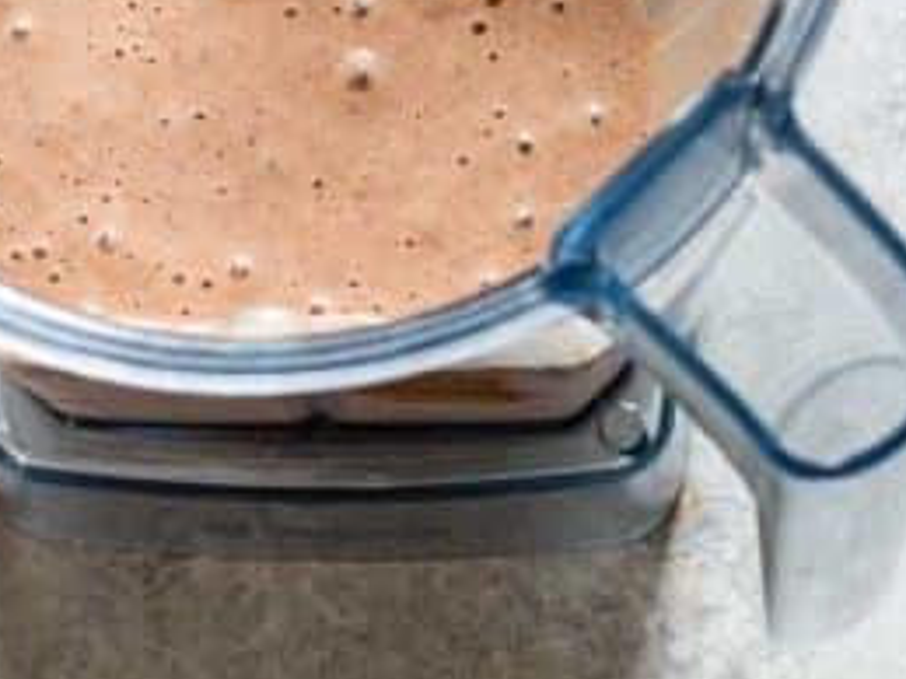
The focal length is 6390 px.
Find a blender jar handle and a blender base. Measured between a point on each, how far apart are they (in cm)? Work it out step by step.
Blender jar handle: pixel (778, 334), depth ≈ 82.7 cm
Blender base: pixel (334, 481), depth ≈ 97.3 cm
Offset across the image ≈ 6.8 cm
Depth offset = 97.3 - 82.7 = 14.6 cm
Total distance = sqrt(offset across the image^2 + depth offset^2) = sqrt(6.8^2 + 14.6^2) = 16.1 cm
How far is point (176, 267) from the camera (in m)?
0.929
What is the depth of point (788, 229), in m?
0.829
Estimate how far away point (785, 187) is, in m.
0.829
